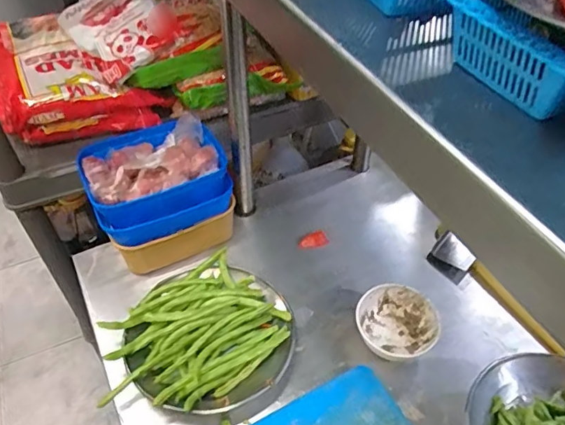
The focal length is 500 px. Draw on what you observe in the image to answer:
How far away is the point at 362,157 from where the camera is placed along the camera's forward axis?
0.92m

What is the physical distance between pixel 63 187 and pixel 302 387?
0.48 meters

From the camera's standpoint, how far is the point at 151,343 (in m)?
0.67

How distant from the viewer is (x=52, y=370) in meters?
1.57

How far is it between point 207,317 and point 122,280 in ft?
0.56

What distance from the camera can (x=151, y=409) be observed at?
64.0 cm

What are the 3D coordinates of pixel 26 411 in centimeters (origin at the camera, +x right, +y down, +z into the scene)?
(-76.4, 59.2, 149.6)

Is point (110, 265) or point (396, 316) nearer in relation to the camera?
point (396, 316)

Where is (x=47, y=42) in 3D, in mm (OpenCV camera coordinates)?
(-369, -267, 789)

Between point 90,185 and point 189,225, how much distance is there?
158 mm

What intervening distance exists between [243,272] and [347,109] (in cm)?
38.9

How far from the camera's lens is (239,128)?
0.71m

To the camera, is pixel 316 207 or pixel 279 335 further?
pixel 316 207

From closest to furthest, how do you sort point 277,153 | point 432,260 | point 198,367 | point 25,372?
point 198,367 < point 432,260 < point 277,153 < point 25,372

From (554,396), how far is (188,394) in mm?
432

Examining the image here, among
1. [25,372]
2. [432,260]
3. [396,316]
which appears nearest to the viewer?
[396,316]

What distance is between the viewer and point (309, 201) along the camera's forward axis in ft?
2.87

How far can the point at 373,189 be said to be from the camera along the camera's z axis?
89.4 cm

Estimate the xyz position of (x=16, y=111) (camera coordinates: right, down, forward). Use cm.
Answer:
(-39.2, -14.8, 73.8)

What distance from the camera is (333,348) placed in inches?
27.08

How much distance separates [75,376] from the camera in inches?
61.09

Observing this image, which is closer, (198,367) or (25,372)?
(198,367)

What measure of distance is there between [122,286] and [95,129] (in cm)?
25.9
